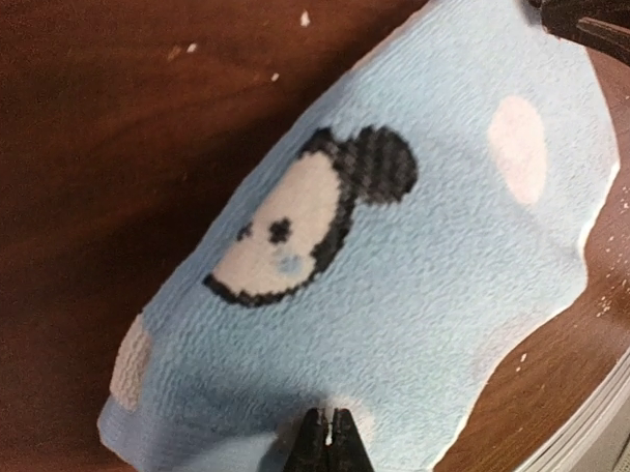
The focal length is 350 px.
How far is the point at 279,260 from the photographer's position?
0.239ft

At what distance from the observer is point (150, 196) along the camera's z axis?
0.083 meters

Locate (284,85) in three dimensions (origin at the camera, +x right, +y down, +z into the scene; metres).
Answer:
(-0.009, -0.042, 0.092)

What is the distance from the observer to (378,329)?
0.094m

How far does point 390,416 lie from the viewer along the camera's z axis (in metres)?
0.103

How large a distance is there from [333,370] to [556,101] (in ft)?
0.470

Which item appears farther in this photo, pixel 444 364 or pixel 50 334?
pixel 444 364

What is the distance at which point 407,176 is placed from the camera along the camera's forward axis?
0.301ft

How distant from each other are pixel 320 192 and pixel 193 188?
1.40 inches

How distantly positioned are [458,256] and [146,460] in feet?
0.346

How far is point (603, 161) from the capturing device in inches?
5.54

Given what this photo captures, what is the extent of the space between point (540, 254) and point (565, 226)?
2.9cm

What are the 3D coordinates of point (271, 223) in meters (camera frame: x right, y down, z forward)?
(-0.009, -0.003, 0.072)

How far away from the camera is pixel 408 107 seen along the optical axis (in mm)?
88

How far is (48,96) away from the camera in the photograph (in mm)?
67

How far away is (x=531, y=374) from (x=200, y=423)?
189 mm

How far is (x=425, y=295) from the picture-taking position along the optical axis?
0.098 metres

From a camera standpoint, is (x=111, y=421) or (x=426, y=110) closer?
(x=111, y=421)

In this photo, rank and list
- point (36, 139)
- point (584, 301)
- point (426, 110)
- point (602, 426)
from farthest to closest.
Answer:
point (602, 426) → point (584, 301) → point (426, 110) → point (36, 139)

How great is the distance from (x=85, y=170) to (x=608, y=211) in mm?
291

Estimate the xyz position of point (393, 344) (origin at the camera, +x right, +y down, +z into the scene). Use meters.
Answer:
(0.023, 0.032, 0.097)

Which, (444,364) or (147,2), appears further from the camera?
(444,364)

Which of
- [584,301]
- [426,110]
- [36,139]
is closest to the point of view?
[36,139]
